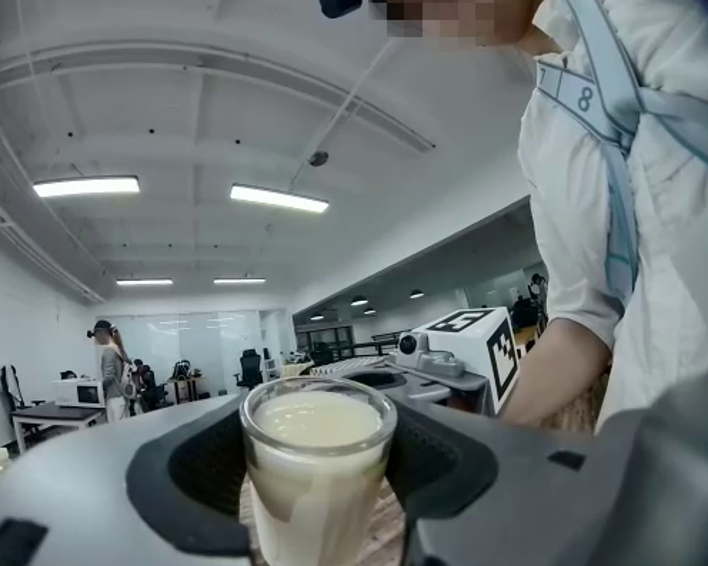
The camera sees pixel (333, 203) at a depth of 3.971 meters.
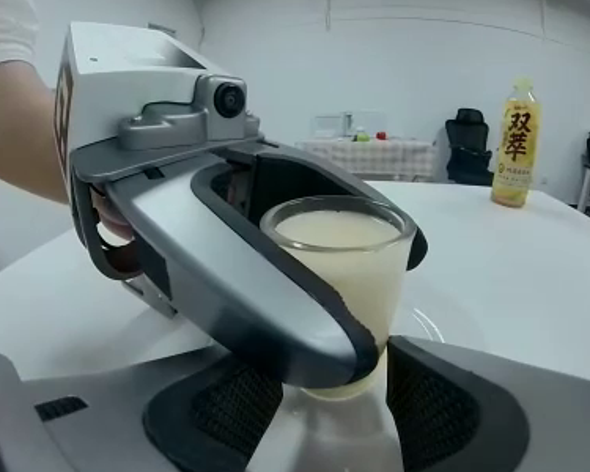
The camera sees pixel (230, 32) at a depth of 2.418 meters.
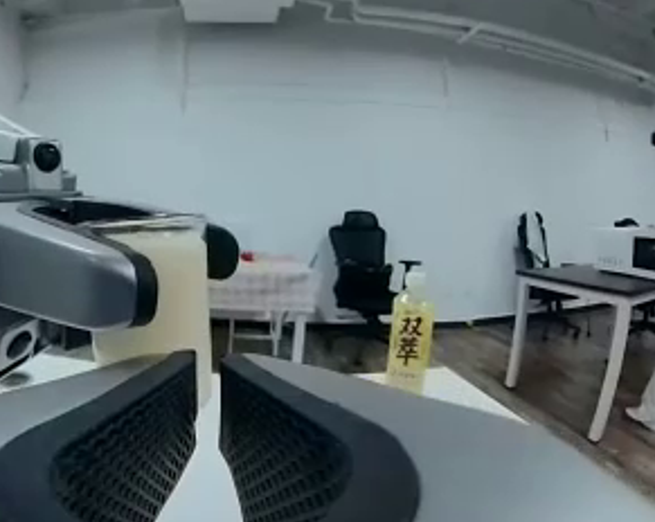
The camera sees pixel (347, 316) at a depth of 3.304 meters.
